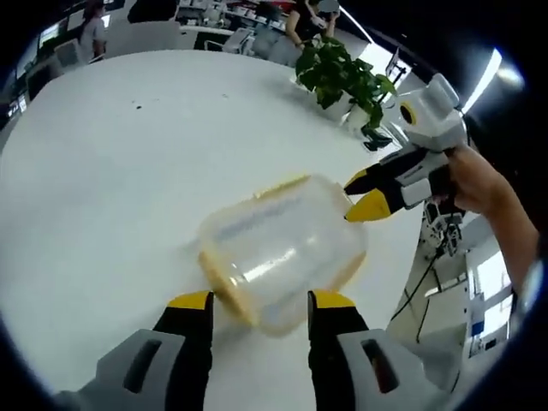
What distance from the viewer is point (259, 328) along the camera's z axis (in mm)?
160

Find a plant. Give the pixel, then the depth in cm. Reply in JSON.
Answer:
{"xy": [342, 77], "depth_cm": 42.1}

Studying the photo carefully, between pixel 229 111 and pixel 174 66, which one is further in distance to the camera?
pixel 174 66

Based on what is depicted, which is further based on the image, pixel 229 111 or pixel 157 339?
pixel 229 111

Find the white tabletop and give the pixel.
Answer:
[111, 171]

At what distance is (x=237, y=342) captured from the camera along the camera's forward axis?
0.469 ft

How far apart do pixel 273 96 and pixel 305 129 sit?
16.8 centimetres

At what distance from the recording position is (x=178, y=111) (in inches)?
11.03

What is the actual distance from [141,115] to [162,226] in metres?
0.234

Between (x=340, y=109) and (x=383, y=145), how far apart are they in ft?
0.896

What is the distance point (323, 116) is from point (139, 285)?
0.648 meters

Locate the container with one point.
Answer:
(282, 248)

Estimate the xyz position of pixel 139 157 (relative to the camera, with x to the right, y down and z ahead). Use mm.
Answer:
(-184, -72, 201)

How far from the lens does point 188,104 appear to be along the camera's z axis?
0.302 meters

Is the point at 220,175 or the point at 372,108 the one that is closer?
the point at 220,175

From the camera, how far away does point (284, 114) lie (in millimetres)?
429

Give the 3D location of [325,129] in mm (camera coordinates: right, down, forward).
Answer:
(169, -234, 489)

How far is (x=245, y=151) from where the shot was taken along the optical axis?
0.950 feet

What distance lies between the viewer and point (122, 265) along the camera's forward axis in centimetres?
13.2

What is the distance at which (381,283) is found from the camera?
264mm
